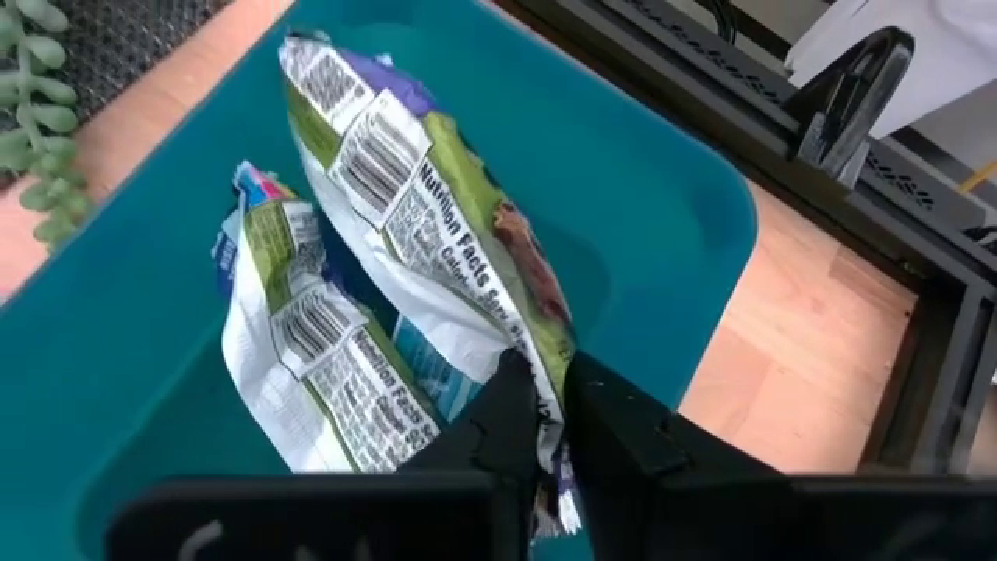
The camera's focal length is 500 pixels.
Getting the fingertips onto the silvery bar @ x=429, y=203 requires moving 1.0 in left, 1.3 in up and 0.4 in forward.
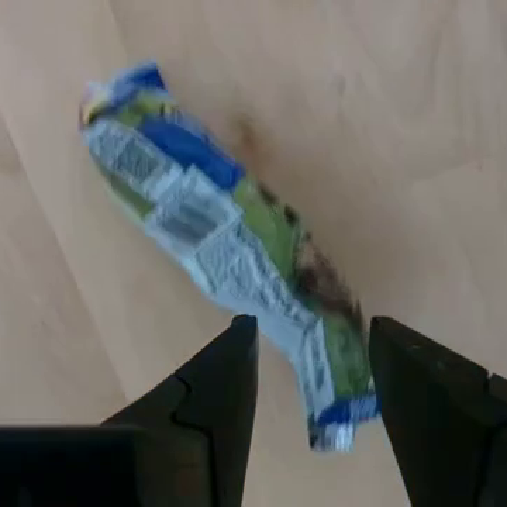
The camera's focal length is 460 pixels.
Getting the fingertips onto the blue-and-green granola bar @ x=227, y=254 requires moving 0.9 in left, 0.6 in up and 0.7 in forward.
